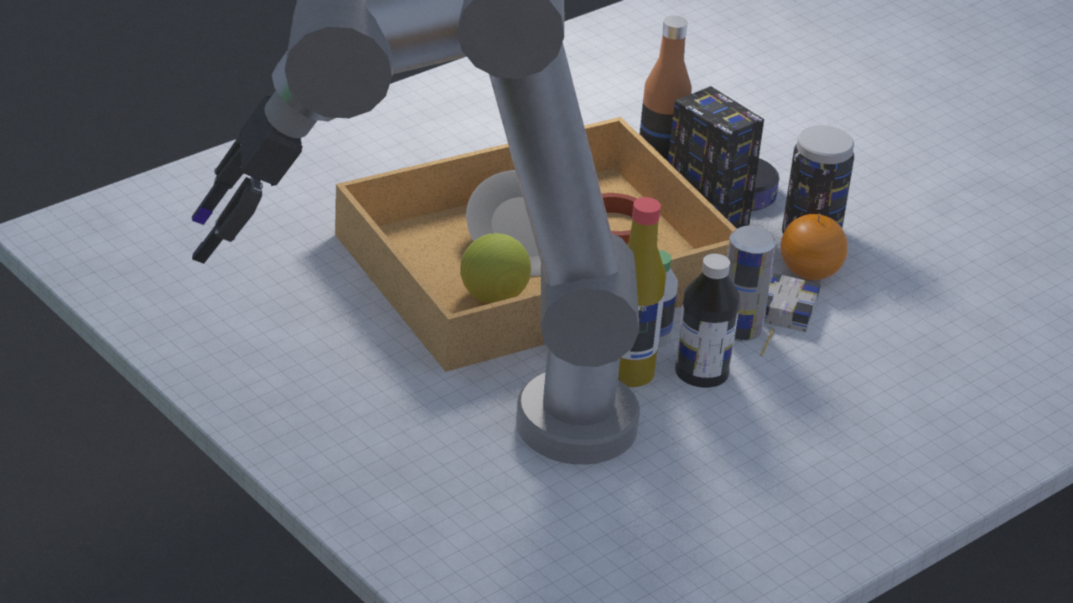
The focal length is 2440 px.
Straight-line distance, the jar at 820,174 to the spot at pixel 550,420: 0.52 meters.
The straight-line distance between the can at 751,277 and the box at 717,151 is 0.22 meters.
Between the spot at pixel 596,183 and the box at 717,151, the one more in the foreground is the spot at pixel 596,183.
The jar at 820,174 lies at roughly 2.96 meters from the camera.
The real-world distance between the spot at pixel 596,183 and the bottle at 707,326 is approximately 0.30 meters.
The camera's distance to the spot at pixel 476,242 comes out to 2.86 meters.
